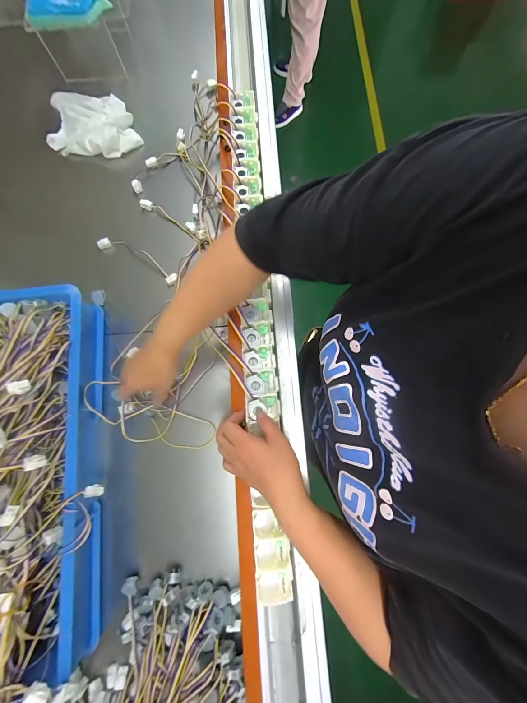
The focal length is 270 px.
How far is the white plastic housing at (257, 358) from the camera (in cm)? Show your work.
Opposite edges: (243, 359), (275, 359)
Physical size ≈ 4.7 cm
Apparent size = 275 - 243 = 32 px
Depth = focal length × physical size / apparent size = 270 × 4.7 / 32 = 39.7 cm
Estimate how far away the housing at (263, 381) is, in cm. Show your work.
Opposite edges: (245, 387), (277, 381)
Physical size ≈ 4.7 cm
Apparent size = √((277 - 245)² + (387 - 381)²) = 33 px
Depth = focal length × physical size / apparent size = 270 × 4.7 / 33 = 38.5 cm
